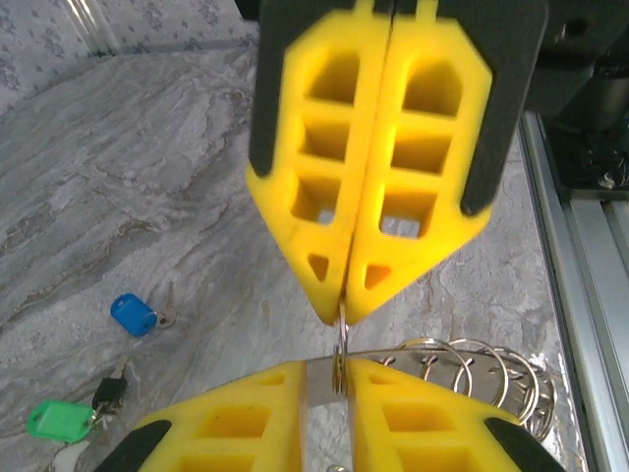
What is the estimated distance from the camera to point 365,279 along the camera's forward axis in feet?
0.269

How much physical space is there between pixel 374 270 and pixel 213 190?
33.2cm

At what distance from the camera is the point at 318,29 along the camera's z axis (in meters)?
0.073

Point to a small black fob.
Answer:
(109, 394)

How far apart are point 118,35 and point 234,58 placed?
327 millimetres

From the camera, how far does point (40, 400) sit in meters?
0.263

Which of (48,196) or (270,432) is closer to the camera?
(270,432)

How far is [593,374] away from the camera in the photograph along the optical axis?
226 mm

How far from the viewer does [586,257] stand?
0.914 feet

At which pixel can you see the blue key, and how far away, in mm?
[133, 315], 293 mm

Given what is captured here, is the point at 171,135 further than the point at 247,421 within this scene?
Yes

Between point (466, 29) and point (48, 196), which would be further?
point (48, 196)

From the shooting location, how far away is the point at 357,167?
76mm

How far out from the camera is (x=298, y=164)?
78 mm

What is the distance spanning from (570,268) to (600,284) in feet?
0.065

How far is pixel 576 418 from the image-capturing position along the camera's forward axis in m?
0.211

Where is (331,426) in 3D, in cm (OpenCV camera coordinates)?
(0.7, 11.2, 22.6)

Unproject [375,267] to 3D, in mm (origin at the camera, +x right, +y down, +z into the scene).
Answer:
(12, 7, 82)
